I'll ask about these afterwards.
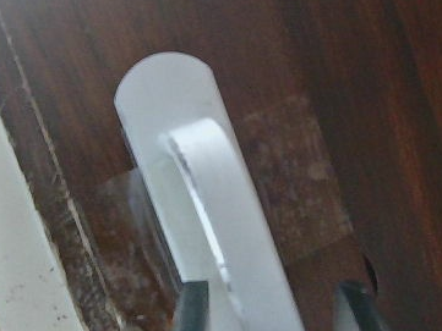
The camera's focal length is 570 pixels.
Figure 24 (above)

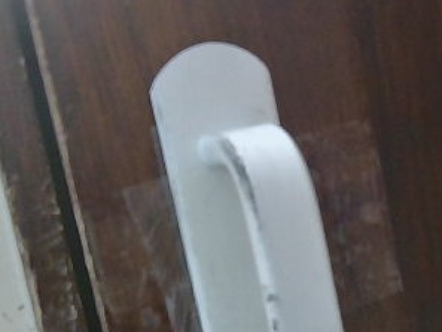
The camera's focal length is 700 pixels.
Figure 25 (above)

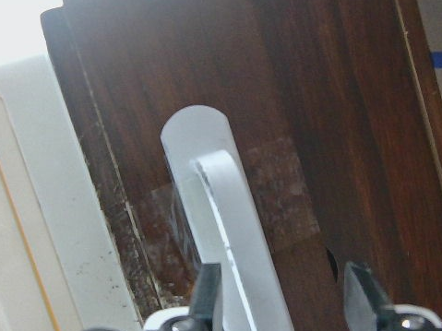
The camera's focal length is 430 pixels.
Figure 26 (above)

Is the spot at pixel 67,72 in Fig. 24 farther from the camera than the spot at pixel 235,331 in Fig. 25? yes
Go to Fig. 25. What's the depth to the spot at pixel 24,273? 20.1 cm
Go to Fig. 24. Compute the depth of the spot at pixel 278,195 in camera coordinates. 20.4 cm
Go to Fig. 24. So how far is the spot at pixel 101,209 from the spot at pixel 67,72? 4.9 cm
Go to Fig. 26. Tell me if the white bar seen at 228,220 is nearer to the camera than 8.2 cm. no
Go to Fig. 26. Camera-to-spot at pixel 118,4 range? 20.5 cm
